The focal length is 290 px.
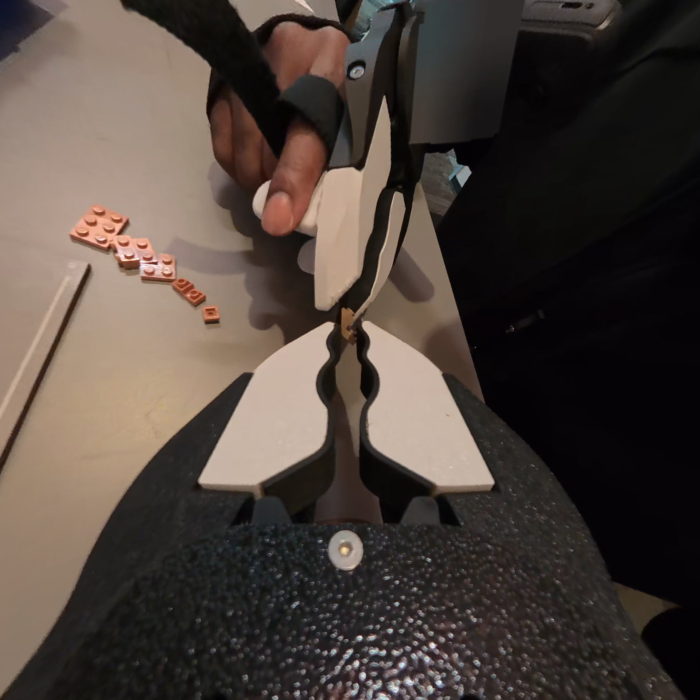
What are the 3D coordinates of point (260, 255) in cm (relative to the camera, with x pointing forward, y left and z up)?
(19.7, 6.0, 6.4)

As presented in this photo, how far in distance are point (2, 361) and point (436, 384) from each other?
167 millimetres

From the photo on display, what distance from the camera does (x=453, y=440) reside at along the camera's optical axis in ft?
0.239

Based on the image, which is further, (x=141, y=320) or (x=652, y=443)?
(x=652, y=443)

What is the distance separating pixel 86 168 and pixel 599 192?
1.050 feet

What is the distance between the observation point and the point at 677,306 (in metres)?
0.166

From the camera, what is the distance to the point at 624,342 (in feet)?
0.606

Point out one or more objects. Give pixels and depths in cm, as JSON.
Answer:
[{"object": "small tan plate", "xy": [347, 326], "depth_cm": 13.9}, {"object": "desk", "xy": [113, 378], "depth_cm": 13.4}]

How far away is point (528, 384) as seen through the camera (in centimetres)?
23.3

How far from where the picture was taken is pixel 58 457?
11.6 centimetres

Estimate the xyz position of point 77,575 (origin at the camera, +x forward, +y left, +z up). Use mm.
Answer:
(107, 100, -82)

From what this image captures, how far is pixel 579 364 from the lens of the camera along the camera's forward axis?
0.671 feet

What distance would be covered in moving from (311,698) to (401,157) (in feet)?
0.644

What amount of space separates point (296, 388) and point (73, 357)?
0.378ft

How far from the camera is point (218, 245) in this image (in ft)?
0.607

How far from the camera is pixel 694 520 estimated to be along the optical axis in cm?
16.4

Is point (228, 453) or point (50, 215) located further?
point (50, 215)
